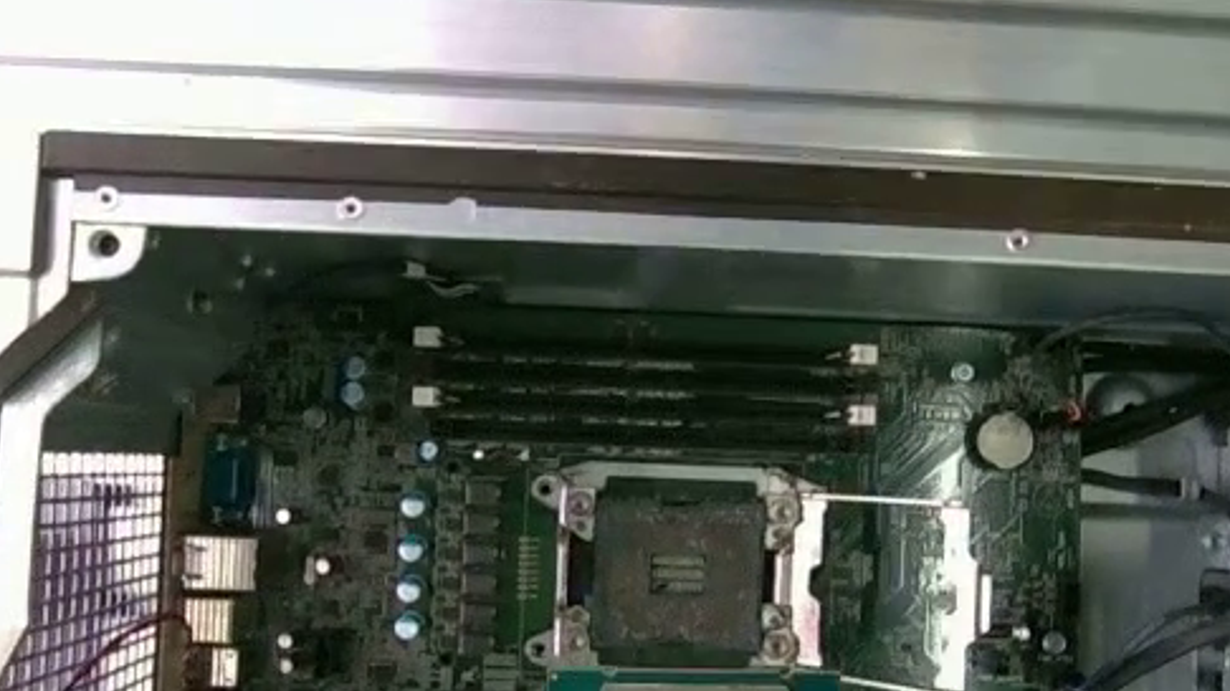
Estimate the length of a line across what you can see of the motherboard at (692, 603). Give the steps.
Actual size ≈ 28.6 cm
Edges: (239, 603), (1076, 603)
Size in pixels = 1076 - 239 = 837 px
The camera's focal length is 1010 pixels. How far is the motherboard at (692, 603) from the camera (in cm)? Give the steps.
Distance from the camera = focal length * actual size / size in pixels = 1010 * 28.6 / 837 = 34.5 cm
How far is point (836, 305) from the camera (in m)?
0.323
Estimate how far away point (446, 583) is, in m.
0.347
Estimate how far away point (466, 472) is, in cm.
34.9
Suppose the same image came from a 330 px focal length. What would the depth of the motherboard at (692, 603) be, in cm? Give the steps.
Distance from the camera = focal length * actual size / size in pixels = 330 * 28.6 / 837 = 11.3 cm
